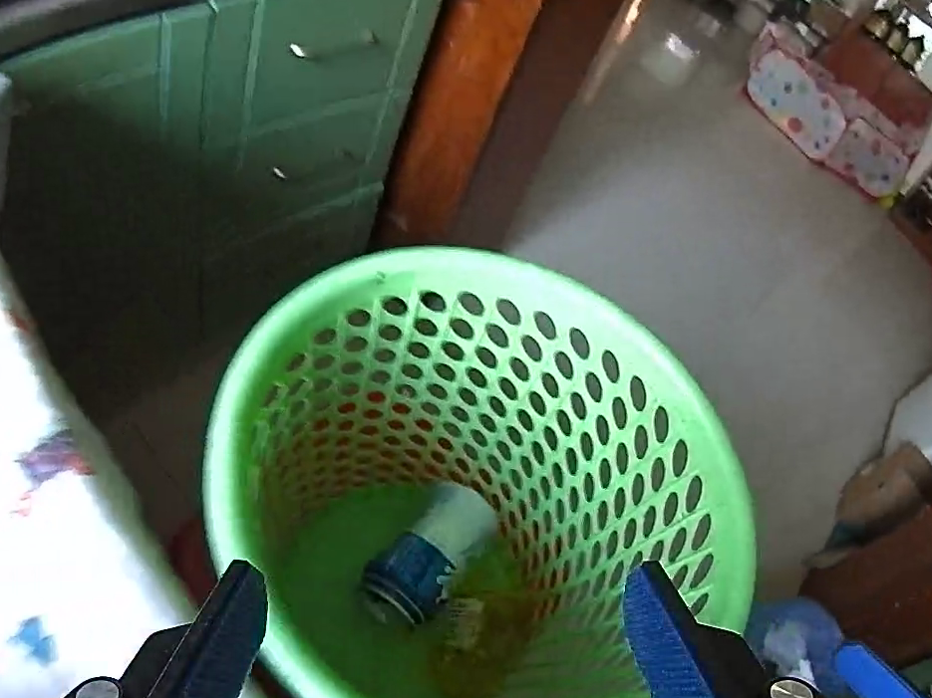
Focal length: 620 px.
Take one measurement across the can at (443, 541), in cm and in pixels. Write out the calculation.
True size ≈ 12.0 cm
Edges: (376, 616), (482, 498)
Apparent size = √((482 − 376)² + (616 − 498)²) = 159 px
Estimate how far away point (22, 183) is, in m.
0.512
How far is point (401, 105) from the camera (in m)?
0.927
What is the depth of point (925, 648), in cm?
80.1
